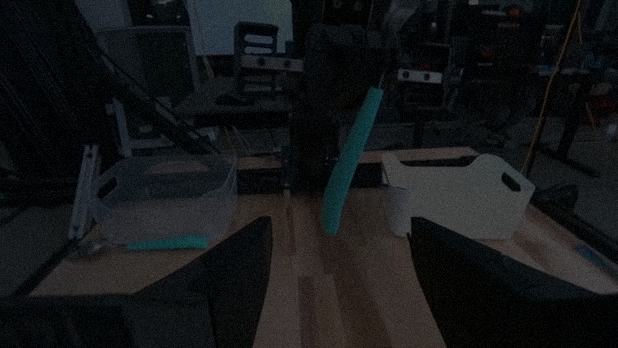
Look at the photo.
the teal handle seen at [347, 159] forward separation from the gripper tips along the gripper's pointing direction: 4.0 inches
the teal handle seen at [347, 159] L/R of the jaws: Right
